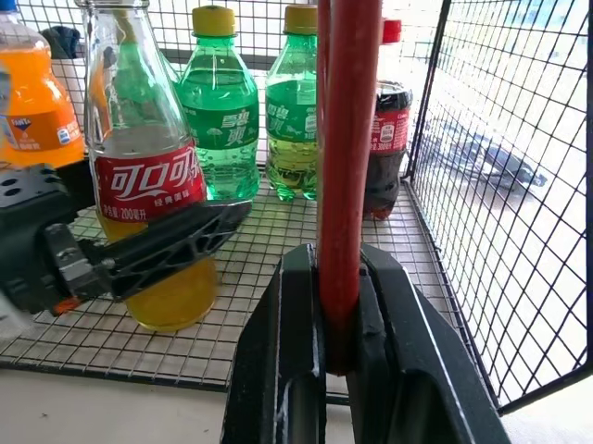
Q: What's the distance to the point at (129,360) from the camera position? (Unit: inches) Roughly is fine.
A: about 8 inches
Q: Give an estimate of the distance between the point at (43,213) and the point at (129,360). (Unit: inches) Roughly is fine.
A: about 4 inches
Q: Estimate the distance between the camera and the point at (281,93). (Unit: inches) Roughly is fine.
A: about 11 inches
